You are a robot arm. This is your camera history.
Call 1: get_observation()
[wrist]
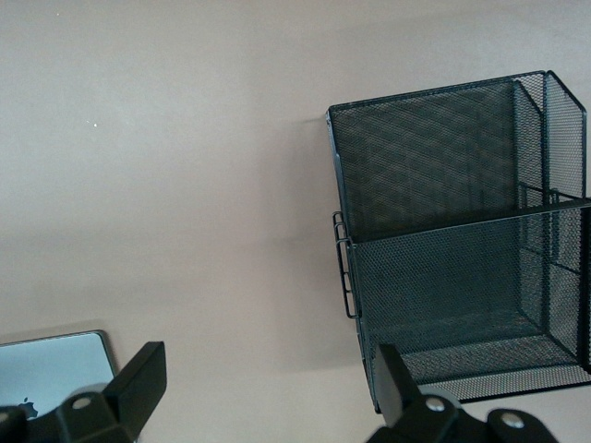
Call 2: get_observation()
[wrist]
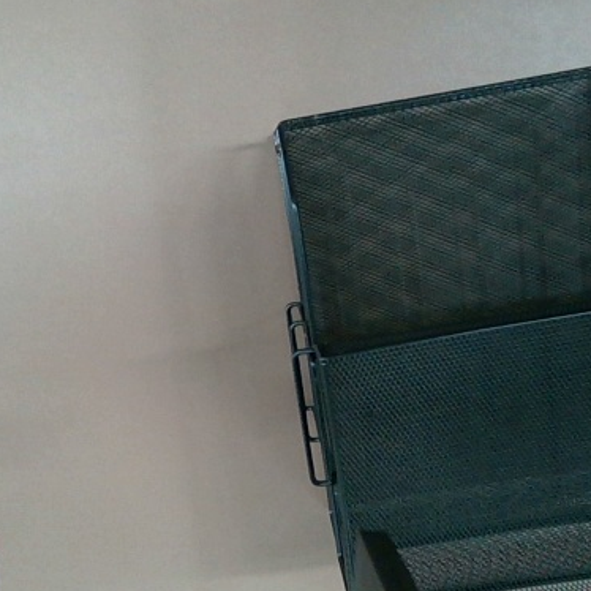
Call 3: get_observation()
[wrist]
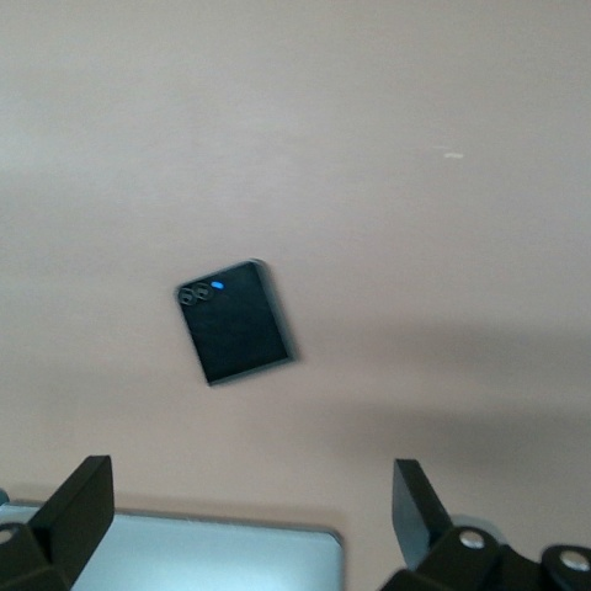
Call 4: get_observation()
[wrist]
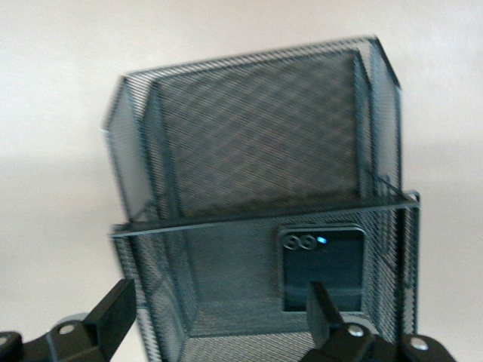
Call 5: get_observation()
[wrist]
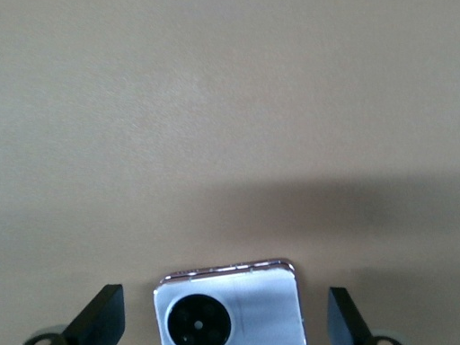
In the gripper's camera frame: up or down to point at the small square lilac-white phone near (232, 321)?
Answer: down
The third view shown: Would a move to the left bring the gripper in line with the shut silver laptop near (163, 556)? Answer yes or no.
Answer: yes
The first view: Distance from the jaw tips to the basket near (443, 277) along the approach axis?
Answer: 0.337 m
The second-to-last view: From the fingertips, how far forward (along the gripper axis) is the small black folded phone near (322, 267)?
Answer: 0.084 m
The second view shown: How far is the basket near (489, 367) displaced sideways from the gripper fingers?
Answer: right: 0.231 m
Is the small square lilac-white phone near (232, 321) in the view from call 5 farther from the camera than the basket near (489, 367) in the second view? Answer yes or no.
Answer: no
